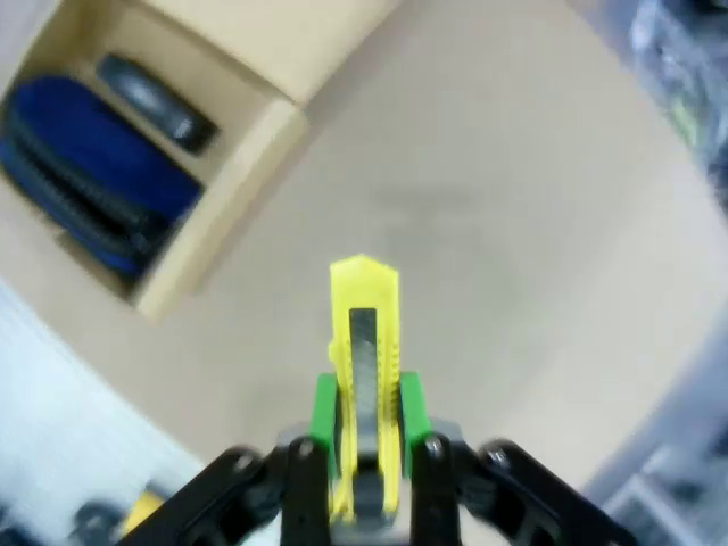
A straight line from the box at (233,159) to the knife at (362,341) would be 16.6 cm long.
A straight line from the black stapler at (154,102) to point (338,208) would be 17.6 cm long.
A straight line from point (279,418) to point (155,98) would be 30.6 cm long.
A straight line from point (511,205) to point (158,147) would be 31.4 cm long.
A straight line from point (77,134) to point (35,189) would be 5.4 cm long.
